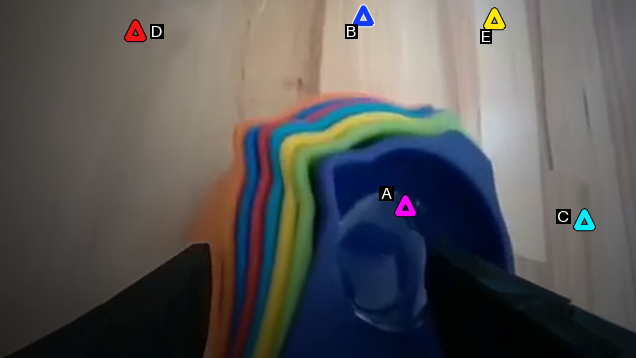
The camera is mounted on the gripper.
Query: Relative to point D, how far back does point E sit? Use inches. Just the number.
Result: 4.5
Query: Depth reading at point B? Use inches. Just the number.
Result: 8.8
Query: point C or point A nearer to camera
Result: point A
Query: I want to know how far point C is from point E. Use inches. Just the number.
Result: 4.7
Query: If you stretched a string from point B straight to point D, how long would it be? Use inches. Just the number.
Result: 4.1
